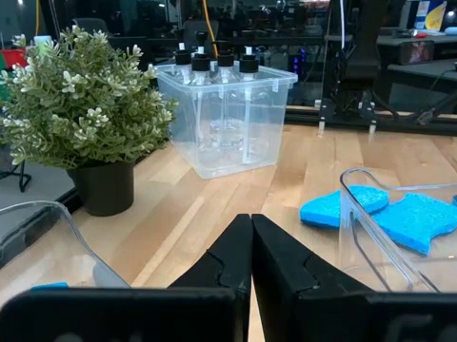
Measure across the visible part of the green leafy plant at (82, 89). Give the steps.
Actual size ≈ 14.7 cm
Opposite edges: (76, 167), (88, 33)
Apparent size = √((88 − 76)² + (167 − 33)²) = 135 px
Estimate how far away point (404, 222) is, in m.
0.342
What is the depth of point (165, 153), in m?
0.593
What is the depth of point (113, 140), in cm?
31.7
